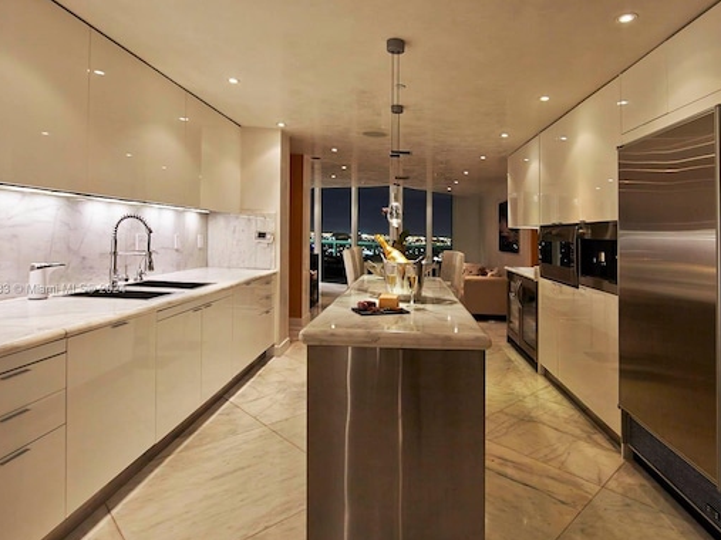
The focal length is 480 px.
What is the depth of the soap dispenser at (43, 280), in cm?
252.9
